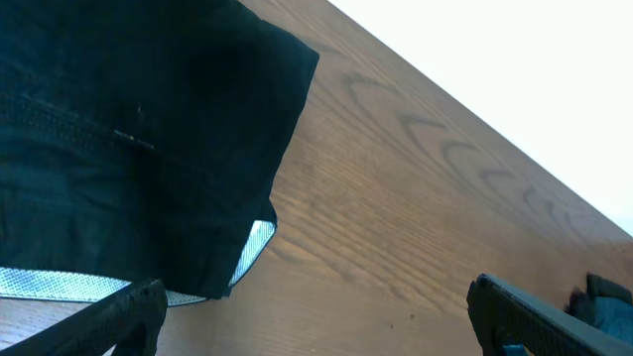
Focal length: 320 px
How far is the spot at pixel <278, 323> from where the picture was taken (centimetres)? 34.2
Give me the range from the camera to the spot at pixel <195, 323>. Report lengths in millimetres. 302
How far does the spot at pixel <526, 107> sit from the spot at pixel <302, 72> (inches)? 16.4
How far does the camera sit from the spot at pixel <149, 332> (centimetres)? 8.6
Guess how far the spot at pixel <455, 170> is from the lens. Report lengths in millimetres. 532
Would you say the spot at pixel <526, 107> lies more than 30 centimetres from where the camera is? yes
